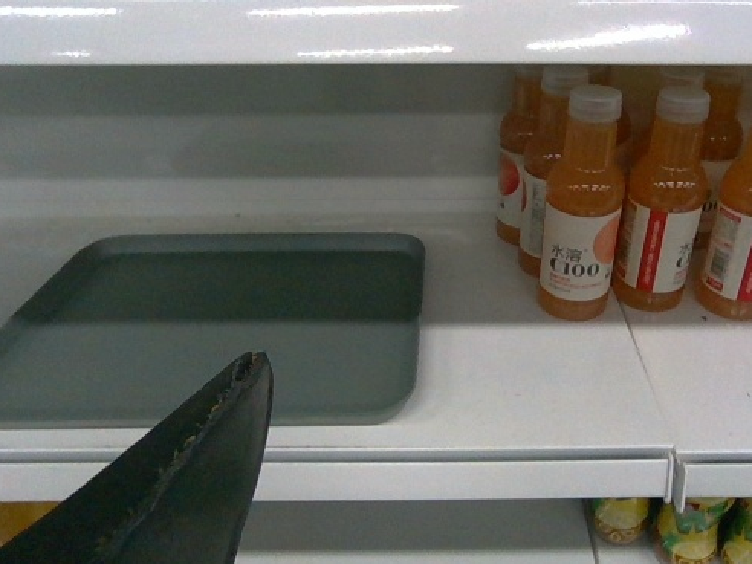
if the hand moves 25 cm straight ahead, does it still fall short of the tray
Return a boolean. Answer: True
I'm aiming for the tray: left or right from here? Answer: Left.
